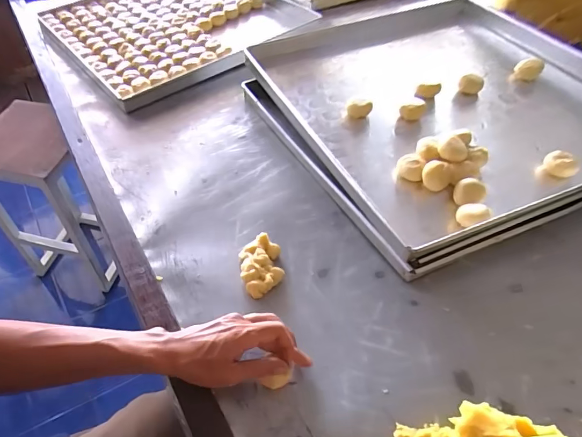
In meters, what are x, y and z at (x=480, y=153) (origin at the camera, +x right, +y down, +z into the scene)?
(0.254, -0.083, 0.615)

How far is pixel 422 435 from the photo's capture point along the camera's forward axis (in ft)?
1.278

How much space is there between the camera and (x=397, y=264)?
0.525 meters

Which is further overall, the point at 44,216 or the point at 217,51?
the point at 44,216

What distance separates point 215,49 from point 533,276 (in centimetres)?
72.8

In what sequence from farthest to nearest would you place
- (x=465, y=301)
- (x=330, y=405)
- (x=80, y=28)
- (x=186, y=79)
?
1. (x=80, y=28)
2. (x=186, y=79)
3. (x=465, y=301)
4. (x=330, y=405)

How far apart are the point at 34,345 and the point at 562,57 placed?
3.100 ft

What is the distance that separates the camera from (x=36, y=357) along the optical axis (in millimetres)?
340

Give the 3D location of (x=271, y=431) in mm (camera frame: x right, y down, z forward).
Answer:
(-20, 216, 381)

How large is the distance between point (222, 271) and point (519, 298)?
365 mm

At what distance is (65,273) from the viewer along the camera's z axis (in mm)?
1359

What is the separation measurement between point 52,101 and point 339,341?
28.11 inches

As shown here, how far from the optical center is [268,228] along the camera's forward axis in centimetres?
58.2

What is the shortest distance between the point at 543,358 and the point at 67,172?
167.2 cm

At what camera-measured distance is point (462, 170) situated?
1.959 ft

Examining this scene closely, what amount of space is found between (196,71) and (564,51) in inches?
26.27

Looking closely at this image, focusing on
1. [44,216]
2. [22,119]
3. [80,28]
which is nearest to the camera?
[80,28]

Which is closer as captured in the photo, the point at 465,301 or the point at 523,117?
the point at 465,301

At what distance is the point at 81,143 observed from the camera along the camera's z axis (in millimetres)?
692

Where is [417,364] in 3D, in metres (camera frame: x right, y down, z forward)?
(0.137, 0.162, 0.447)

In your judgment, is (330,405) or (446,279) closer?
(330,405)

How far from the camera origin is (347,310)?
492 mm

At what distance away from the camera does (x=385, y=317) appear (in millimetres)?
488
